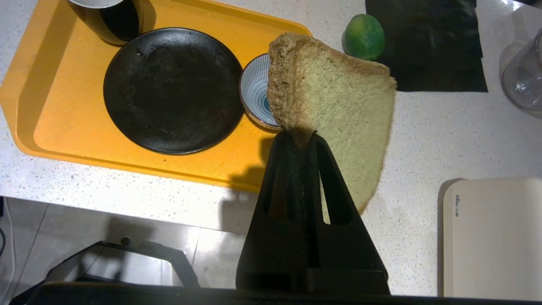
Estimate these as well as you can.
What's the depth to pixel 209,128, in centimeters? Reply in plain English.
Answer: The z-distance from the camera to pixel 209,128 is 39.5 centimeters.
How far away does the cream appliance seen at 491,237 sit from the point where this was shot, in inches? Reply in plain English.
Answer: The camera is separated from the cream appliance seen at 491,237 by 14.9 inches.
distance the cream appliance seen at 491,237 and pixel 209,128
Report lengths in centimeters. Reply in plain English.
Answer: The estimated distance from pixel 209,128 to the cream appliance seen at 491,237 is 42.5 centimeters.
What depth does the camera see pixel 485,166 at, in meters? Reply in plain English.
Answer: Pixel 485,166 sits 0.474 meters from the camera.
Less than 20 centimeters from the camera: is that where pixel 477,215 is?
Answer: no
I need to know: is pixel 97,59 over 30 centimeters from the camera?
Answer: yes
